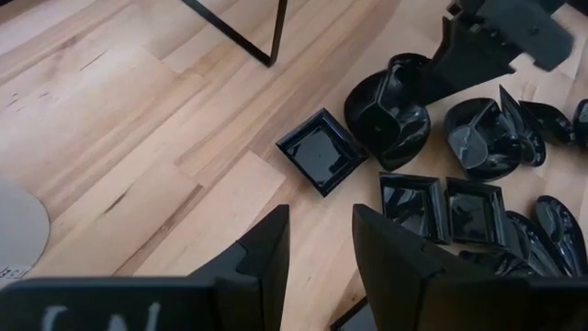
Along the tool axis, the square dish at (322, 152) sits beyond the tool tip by 0.163 metres.
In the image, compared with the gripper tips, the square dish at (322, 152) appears higher.
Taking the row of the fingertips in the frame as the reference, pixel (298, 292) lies below it.
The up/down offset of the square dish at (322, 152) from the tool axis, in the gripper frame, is 0.023 metres down.
